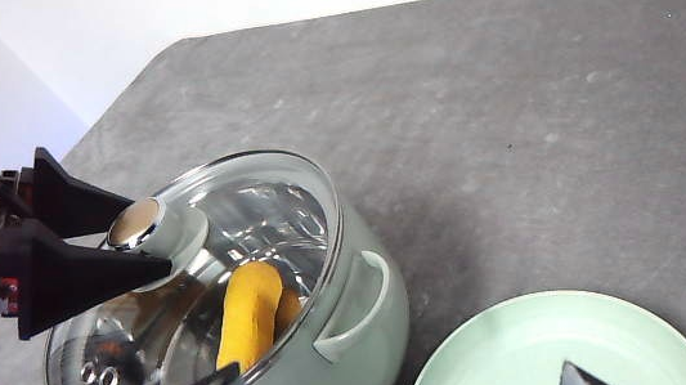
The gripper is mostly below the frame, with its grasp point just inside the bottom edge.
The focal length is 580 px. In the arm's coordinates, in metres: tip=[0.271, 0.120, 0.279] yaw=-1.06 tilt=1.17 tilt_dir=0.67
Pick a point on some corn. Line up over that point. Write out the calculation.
Corn: pixel (252, 312)
Going straight down, the gripper lands: below the picture
Offset right in the picture ~ -0.186 m
Offset up in the picture ~ 0.208 m
Picture right, in the arm's axes = (cos(yaw), sin(yaw)) = (cos(-1.06), sin(-1.06)) = (0.489, -0.872)
Picture up, in the arm's axes = (-sin(yaw), cos(yaw)) = (0.872, 0.489)
Move = offset right * picture right + offset up * picture up = -0.186 * (0.489, -0.872) + 0.208 * (0.872, 0.489) = (0.090, 0.264) m
Goal = tip + move = (0.271, 0.120) + (0.090, 0.264) = (0.361, 0.384) m
Length of the move = sqrt(0.090**2 + 0.264**2) = 0.279 m
Already lined up (within 0.02 m)? 0.279 >= 0.02, so no
